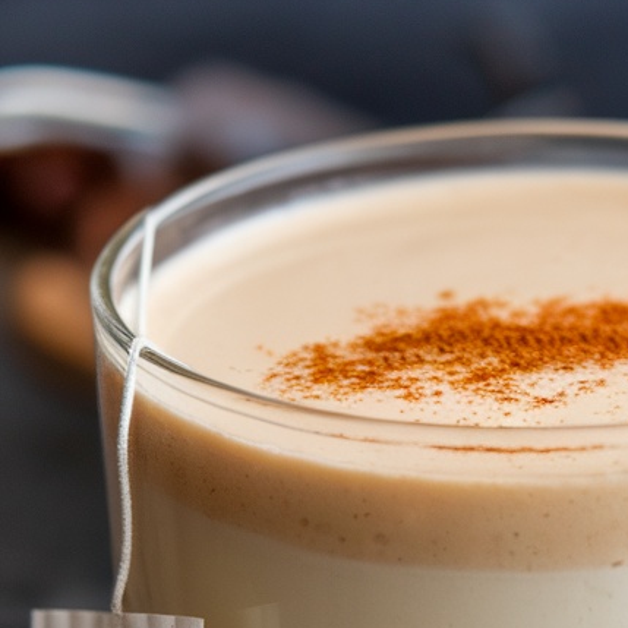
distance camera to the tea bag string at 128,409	12.9 inches
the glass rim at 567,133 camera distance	15.3 inches
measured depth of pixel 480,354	13.4 inches
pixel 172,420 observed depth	12.8 inches
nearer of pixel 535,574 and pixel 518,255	pixel 535,574
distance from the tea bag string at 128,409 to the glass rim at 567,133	3.1 inches
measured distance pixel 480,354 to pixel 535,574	1.3 inches
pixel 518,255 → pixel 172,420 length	2.2 inches
